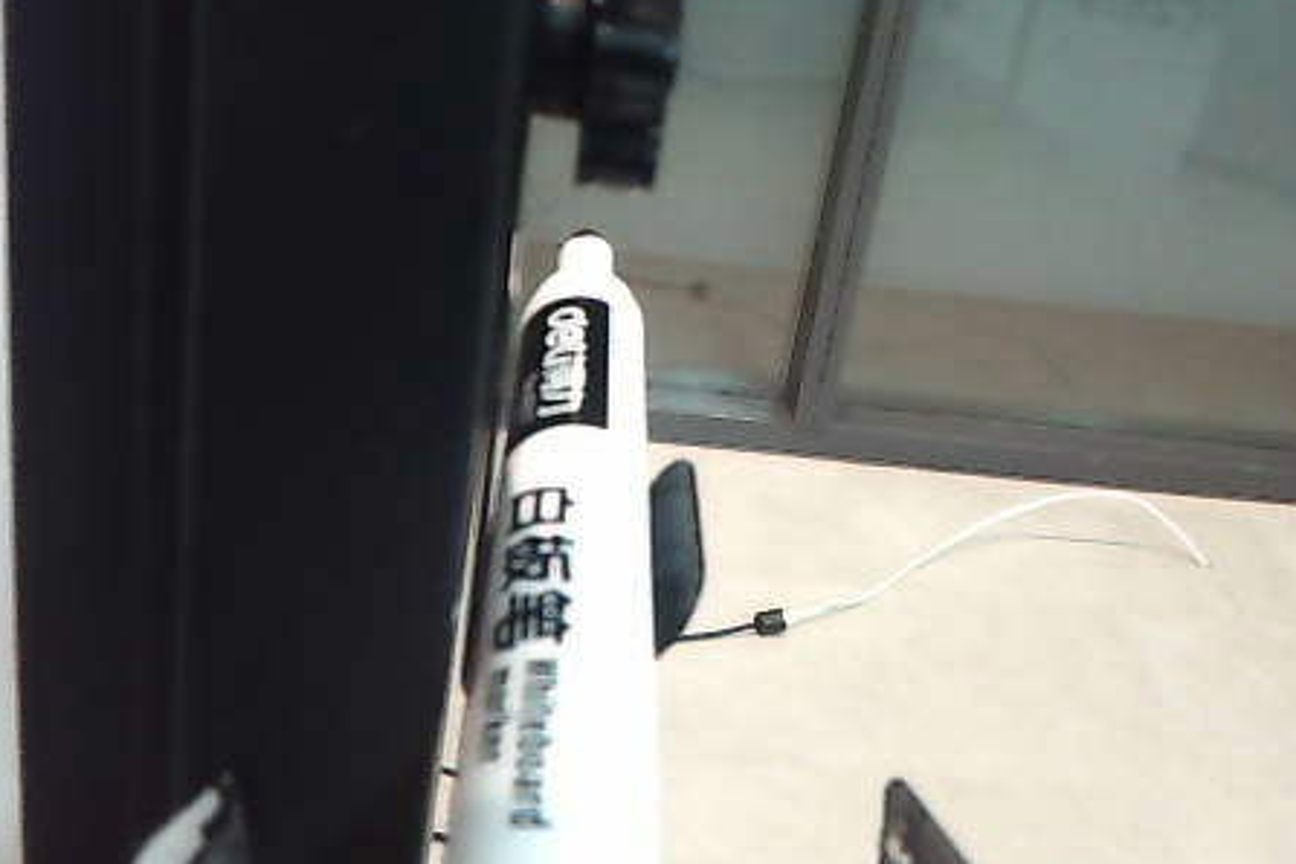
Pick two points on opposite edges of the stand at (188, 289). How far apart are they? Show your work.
Real span: about 3.4 cm
Endpoints: (13, 289), (500, 289)
Span in pixels = 500 - 13 = 487 px
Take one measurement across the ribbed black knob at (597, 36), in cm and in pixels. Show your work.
Real span: about 1.0 cm
Endpoints: (535, 29), (682, 46)
Span in pixels = sqrt((682 - 535)^2 + (46 - 29)^2) = 148 px
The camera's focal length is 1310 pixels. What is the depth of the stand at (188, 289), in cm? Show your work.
Distance = focal length * real span / span in pixels = 1310 * 3.4 / 487 = 9.1 cm
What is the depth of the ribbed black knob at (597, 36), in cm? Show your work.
Distance = focal length * real span / span in pixels = 1310 * 1.0 / 148 = 8.9 cm
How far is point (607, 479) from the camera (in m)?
0.117
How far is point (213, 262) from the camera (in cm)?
8.8
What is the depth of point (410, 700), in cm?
10.4
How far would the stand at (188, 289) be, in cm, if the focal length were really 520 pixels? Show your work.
Distance = focal length * real span / span in pixels = 520 * 3.4 / 487 = 3.6 cm
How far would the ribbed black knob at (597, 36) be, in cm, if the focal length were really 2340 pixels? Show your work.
Distance = focal length * real span / span in pixels = 2340 * 1.0 / 148 = 15.8 cm
